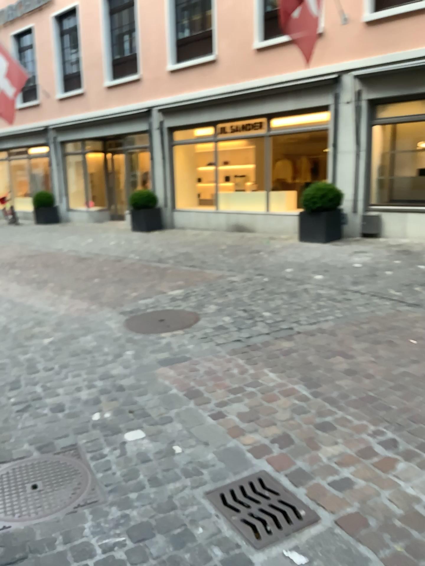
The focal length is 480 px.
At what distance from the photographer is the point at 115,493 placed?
2.00 metres

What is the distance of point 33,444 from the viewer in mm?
2398

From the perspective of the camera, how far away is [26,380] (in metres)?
3.18

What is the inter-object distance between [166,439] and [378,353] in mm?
1726

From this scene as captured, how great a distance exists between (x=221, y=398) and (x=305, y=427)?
0.57 m

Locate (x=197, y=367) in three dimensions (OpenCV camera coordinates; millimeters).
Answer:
(-102, 631, 3324)

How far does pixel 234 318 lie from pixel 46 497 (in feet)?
8.68

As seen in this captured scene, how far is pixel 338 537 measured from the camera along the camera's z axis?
1698mm

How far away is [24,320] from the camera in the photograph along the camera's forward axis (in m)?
4.71

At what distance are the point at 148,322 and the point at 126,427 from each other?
76.1 inches

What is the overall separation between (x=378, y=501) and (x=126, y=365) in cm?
203

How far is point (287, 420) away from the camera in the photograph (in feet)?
8.32

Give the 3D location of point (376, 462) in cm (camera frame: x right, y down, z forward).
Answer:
(73, 82, 212)

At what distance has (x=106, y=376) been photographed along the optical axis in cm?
323

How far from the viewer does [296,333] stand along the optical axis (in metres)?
3.89

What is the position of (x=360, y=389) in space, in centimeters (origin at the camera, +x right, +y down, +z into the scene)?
(89, 67, 283)

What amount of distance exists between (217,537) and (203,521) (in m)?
0.10

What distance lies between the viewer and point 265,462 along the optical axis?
2.19m
